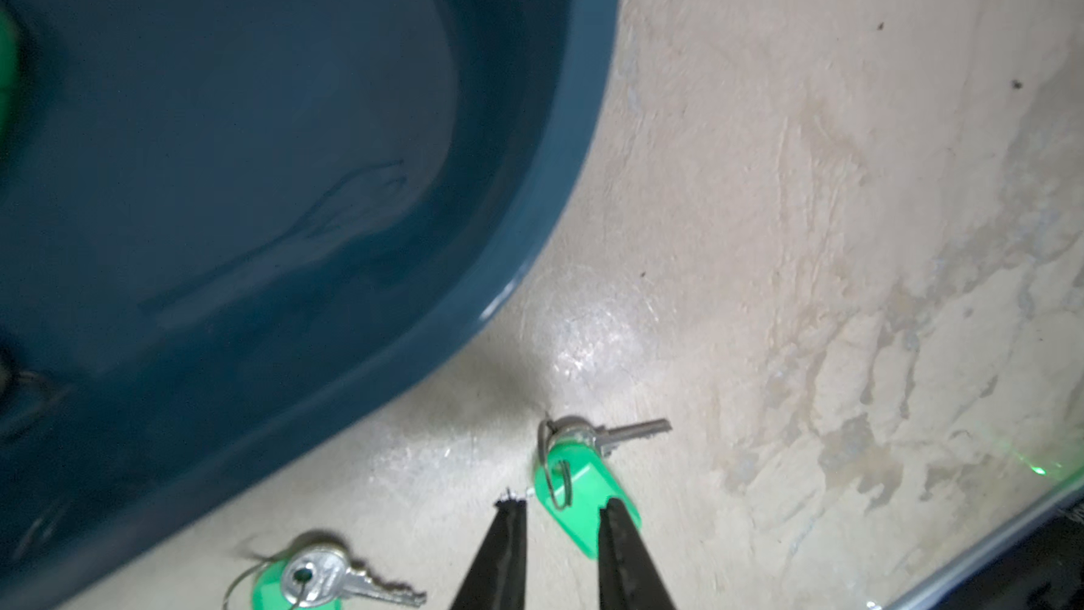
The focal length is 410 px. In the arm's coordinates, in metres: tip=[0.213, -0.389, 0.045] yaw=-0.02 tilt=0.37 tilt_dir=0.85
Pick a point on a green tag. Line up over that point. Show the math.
Green tag: at (594, 485)
Going straight down, the gripper lands at: (548, 463)
Offset right in the image ~ 0.014 m
Offset up in the image ~ -0.009 m
Image right, in the arm's axes = (cos(yaw), sin(yaw)) = (cos(-0.02), sin(-0.02)) = (1.000, -0.020)
Image up, in the arm's axes = (-sin(yaw), cos(yaw)) = (0.020, 1.000)
Move = offset right * image right + offset up * image up = 0.014 * (1.000, -0.020) + (-0.009) * (0.020, 1.000) = (0.014, -0.009) m
Target = tip + move = (0.213, -0.389) + (0.014, -0.009) = (0.227, -0.398) m
Distance to move = sqrt(0.014**2 + (-0.009)**2) = 0.017 m
Already lined up (within 0.02 m)? 0.017 < 0.02, so yes
